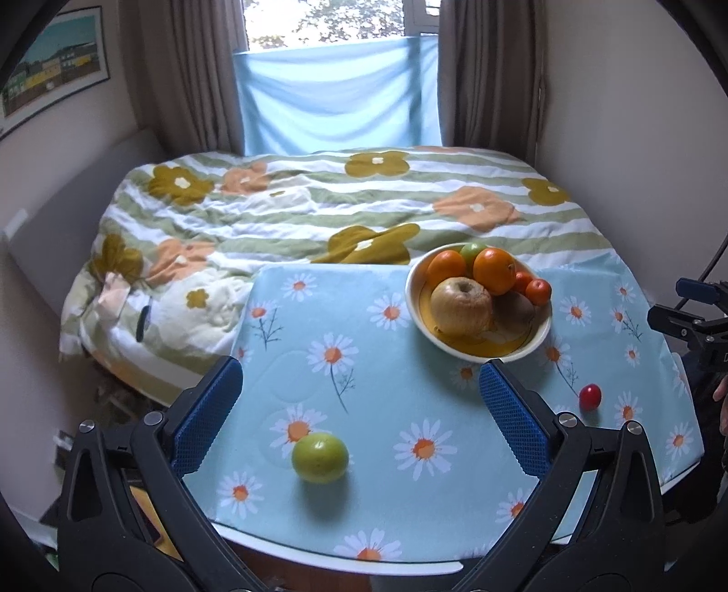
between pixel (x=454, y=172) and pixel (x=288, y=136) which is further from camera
pixel (x=288, y=136)
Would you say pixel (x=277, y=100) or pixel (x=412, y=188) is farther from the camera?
pixel (x=277, y=100)
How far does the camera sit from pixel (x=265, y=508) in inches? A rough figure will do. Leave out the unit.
8
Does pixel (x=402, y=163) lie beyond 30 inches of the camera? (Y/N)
Y
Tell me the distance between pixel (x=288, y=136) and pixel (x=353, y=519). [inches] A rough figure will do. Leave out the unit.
65
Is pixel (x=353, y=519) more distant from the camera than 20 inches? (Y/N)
N
